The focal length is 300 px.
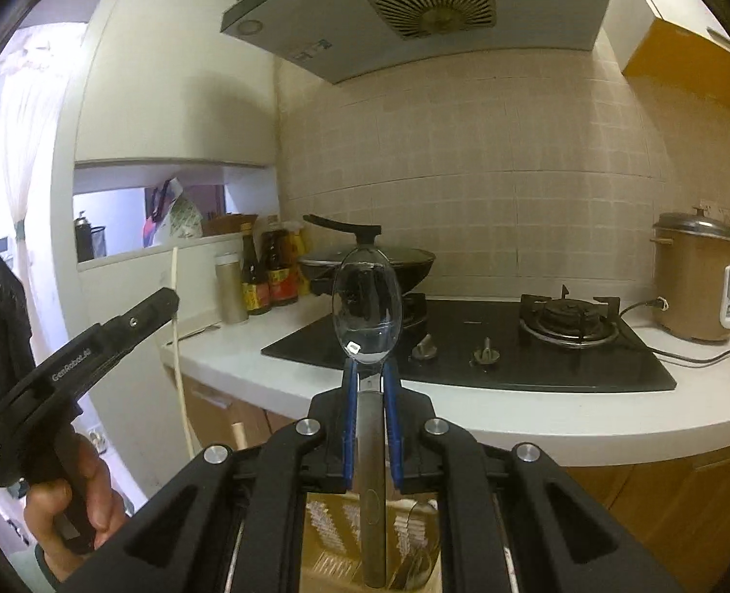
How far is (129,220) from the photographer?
3.509ft

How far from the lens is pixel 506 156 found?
27.21 inches

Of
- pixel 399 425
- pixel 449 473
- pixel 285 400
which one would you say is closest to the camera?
pixel 449 473

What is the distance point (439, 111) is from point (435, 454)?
910 millimetres

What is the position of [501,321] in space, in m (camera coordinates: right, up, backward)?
(0.289, -0.053, -0.583)

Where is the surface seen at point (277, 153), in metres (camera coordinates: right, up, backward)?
(-0.340, 0.551, -1.020)

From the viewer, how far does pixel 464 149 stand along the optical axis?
74.0 centimetres

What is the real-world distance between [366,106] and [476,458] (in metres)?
1.012

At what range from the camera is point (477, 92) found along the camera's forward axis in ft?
2.190

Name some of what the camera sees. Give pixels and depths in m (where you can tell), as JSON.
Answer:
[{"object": "hob", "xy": [468, 342], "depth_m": 0.503}, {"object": "tan slatted utensil basket", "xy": [335, 541], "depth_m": 0.218}, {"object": "spoon", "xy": [366, 303]}]

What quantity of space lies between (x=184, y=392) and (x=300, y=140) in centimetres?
91.6

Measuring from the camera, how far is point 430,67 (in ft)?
2.301

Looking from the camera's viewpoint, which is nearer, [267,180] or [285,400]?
[285,400]

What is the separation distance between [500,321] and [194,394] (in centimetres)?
72.3

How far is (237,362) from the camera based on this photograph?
1.725 feet

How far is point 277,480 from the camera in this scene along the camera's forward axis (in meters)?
0.061

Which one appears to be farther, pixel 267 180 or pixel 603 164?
pixel 267 180

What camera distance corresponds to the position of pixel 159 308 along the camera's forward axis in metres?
0.150
